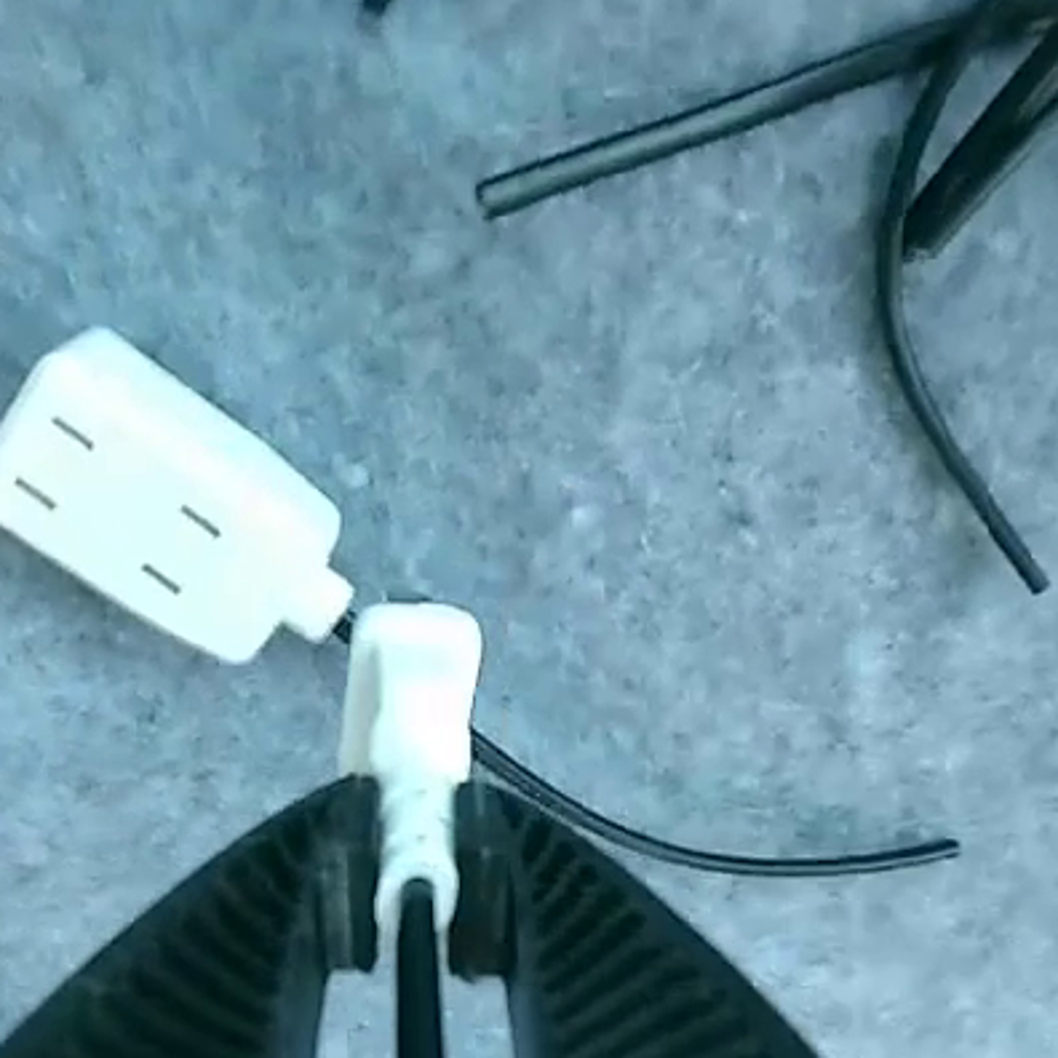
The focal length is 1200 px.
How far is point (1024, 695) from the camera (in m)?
0.211
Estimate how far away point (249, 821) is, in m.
0.223
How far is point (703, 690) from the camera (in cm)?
21.1
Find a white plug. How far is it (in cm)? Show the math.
Position in the image: (110, 468)
Endpoints: (17, 401), (336, 622)
Size in the image = sqrt((336 - 17)**2 + (622 - 401)**2) = 388 px
Physical size ~ 5.6 cm
Depth = focal length * physical size / size in the image = 1200 * 5.6 / 388 = 17.3 cm
